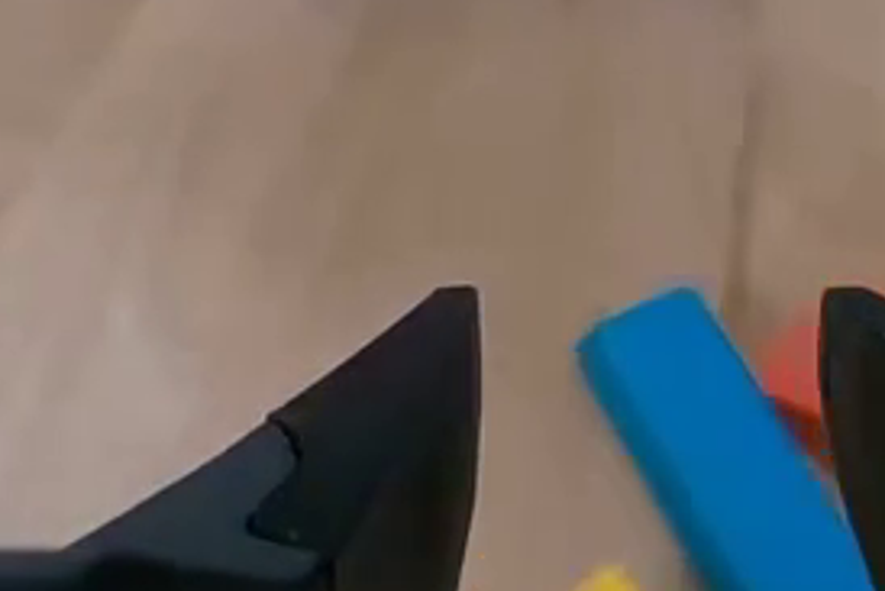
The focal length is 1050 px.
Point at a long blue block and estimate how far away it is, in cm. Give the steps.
Pixel: (741, 495)
Opposite edges: (677, 534), (804, 462)
Apparent span = √((804 − 677)² + (534 − 462)²) = 146 px
Physical span ≈ 2.7 cm
Distance from the camera = focal length × physical span ÷ apparent span = 1050 × 2.7 ÷ 146 = 19.4 cm
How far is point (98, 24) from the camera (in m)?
0.223
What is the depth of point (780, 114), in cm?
25.8
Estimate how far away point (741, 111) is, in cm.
25.6
